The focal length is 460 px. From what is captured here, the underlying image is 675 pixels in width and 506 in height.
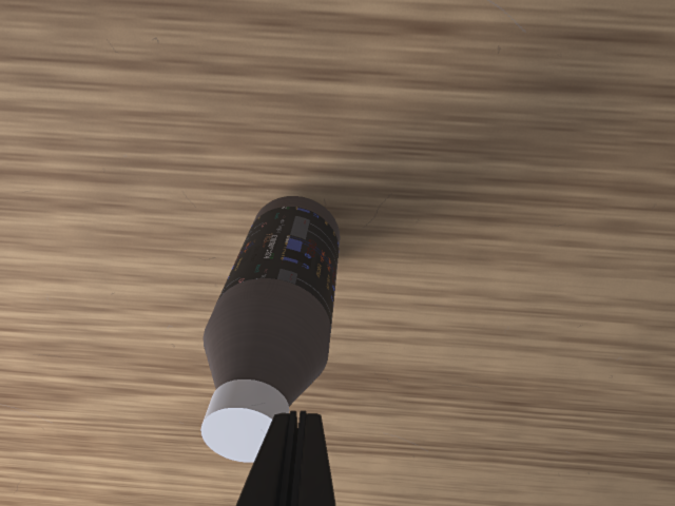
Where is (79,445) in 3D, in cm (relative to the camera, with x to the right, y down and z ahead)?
(-23.2, 17.3, 41.6)

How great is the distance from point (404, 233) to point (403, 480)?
0.25m

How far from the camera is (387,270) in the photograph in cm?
30.3

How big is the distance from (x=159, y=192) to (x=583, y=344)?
0.992 feet

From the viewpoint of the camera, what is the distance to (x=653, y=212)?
272mm

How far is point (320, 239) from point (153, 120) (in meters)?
0.12

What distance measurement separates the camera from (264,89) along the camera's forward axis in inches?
9.74

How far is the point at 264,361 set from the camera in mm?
177

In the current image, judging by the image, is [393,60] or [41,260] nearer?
[393,60]

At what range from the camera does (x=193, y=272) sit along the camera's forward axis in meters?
0.31

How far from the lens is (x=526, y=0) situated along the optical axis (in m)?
0.22

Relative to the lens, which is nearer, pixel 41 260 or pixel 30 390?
pixel 41 260

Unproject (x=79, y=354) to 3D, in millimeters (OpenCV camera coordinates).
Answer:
(-199, 79, 357)

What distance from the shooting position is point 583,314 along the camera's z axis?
31.3 centimetres

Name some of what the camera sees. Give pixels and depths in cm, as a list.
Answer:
- bottle (270, 324): 18.5 cm

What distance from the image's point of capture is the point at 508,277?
30.1cm

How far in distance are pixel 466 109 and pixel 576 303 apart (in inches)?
6.09

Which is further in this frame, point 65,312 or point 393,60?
point 65,312
